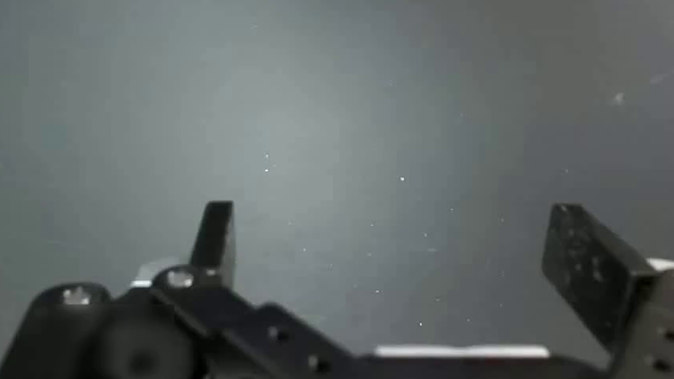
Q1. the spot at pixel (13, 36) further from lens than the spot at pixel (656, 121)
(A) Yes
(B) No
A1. (B)

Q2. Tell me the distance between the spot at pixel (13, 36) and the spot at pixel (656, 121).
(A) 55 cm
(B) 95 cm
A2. (A)

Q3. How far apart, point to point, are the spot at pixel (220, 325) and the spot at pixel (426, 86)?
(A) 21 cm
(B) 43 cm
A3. (B)

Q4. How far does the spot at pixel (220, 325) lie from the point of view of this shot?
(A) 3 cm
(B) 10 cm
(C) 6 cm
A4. (B)

